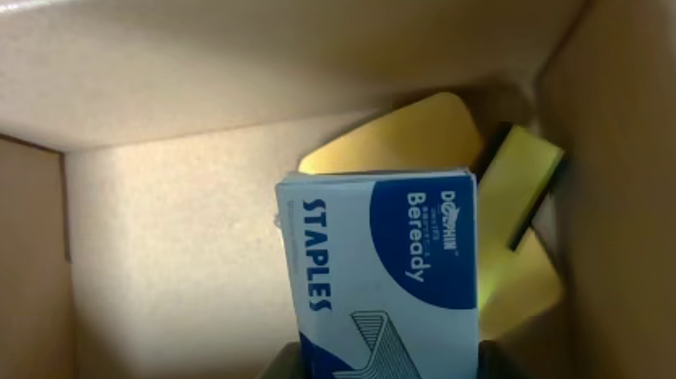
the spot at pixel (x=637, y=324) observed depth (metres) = 0.123
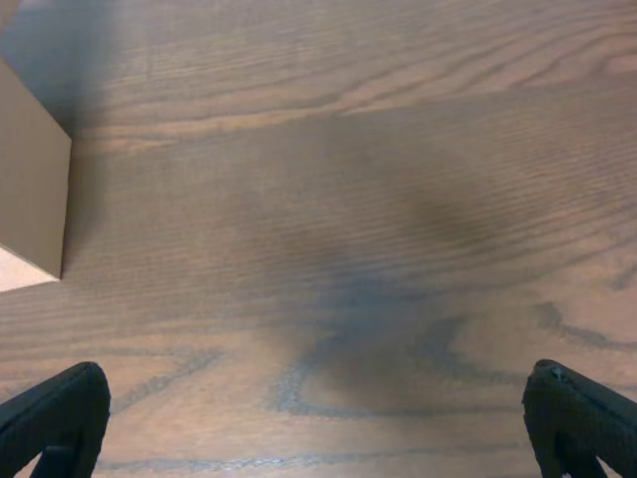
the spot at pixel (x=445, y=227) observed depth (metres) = 0.304
